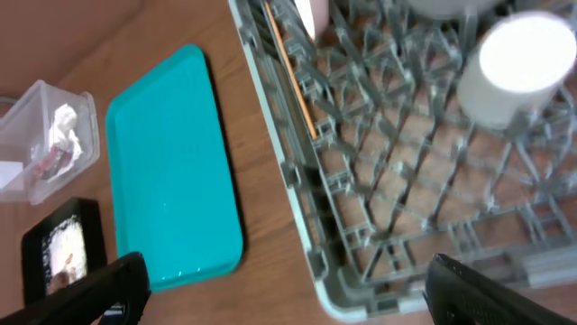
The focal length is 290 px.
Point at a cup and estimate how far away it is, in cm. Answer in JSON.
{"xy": [517, 67], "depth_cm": 21.3}
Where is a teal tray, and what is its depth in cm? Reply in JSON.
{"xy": [171, 162], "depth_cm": 54.5}
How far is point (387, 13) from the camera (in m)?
0.30
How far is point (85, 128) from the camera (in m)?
0.69
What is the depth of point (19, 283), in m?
0.77
